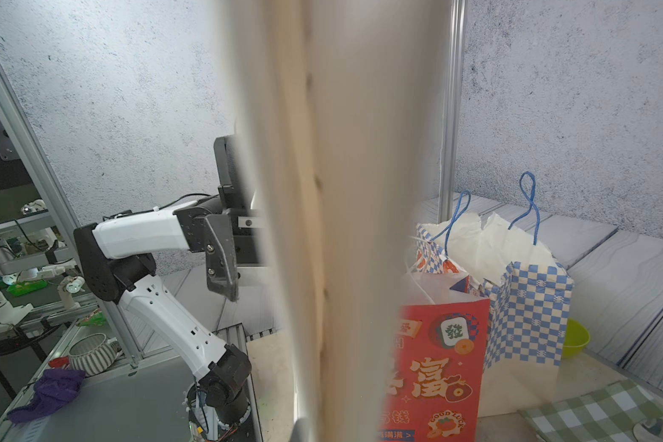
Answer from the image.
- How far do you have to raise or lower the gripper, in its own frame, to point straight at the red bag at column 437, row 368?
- down: 23.6 cm
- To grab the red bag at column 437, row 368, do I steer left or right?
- right
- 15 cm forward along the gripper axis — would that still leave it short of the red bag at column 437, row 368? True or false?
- true
